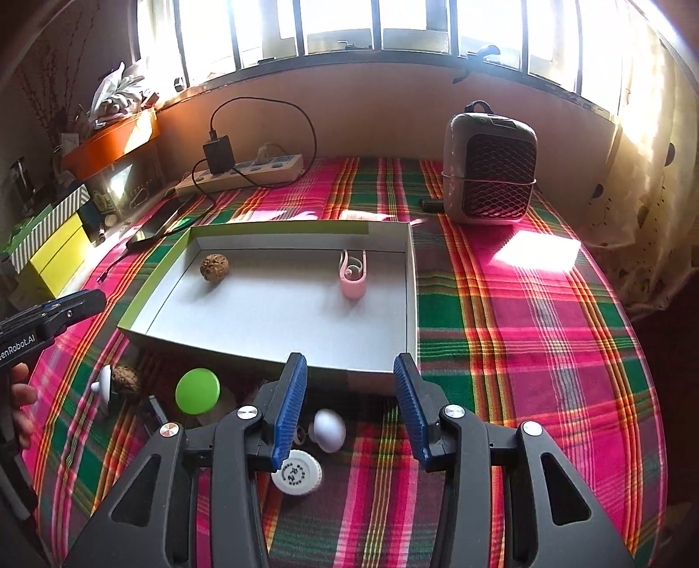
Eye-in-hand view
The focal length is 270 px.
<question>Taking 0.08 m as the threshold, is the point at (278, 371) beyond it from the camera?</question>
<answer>Yes.</answer>
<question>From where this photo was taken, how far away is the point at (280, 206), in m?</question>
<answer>0.351 m.</answer>
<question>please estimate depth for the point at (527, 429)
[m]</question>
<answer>0.061 m.</answer>
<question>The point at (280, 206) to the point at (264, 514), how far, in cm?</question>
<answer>34.8 cm.</answer>
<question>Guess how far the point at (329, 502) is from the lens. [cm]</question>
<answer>11.9 cm.</answer>
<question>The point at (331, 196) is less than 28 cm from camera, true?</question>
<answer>No.</answer>
